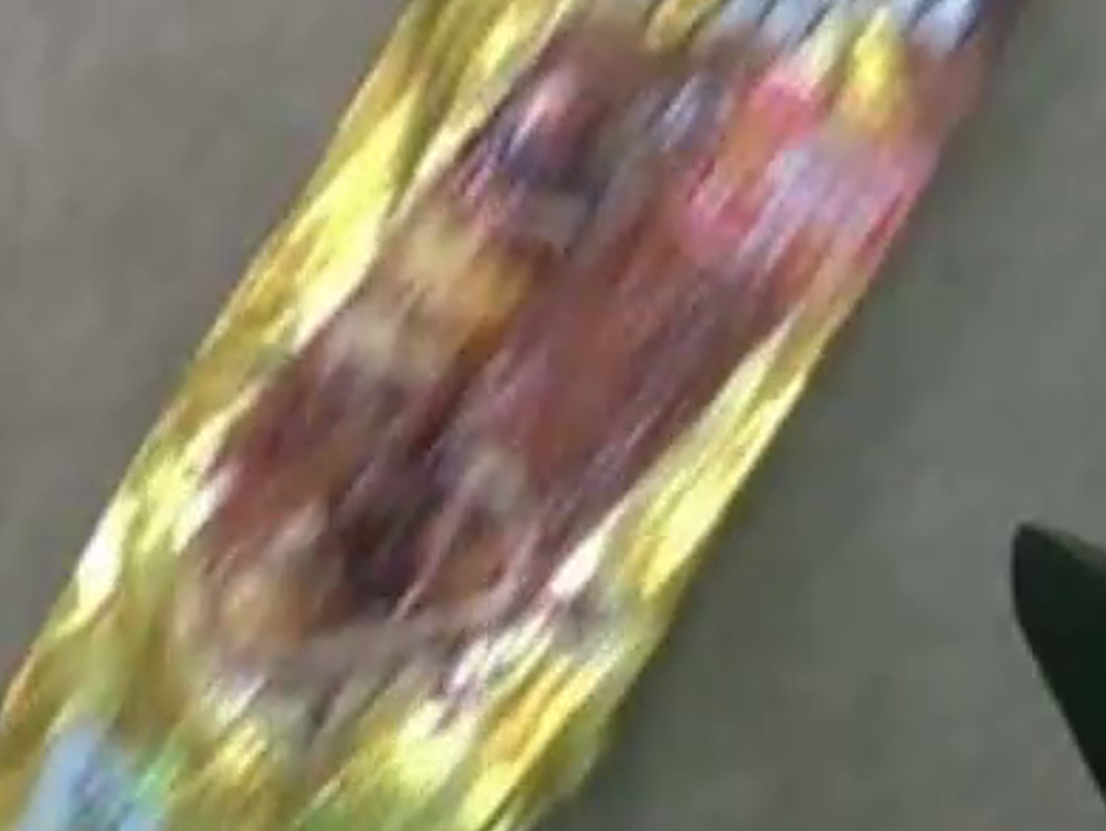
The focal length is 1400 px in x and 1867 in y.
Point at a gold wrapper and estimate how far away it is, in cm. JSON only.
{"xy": [523, 387], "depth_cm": 18.4}
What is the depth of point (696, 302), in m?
0.18
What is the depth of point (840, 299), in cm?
17.3
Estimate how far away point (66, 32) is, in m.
0.23
